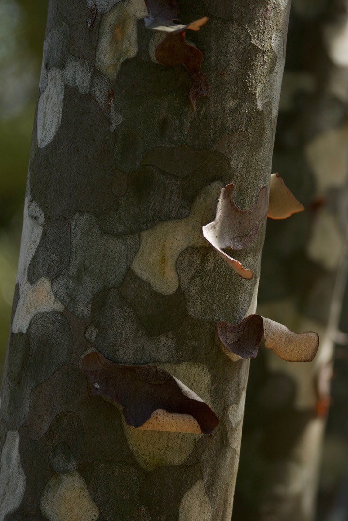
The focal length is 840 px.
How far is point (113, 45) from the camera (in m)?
0.47
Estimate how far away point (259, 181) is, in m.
0.49
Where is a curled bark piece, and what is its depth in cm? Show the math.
Location: (148, 396)
Edge pixels: (80, 365), (215, 426)
Apparent span = sqrt((215 - 80)**2 + (426 - 365)**2) = 148 px
Physical span ~ 8.0 cm
Depth = focal length * physical span / apparent span = 840 * 8.0 / 148 = 45.4 cm
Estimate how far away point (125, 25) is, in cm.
47.2
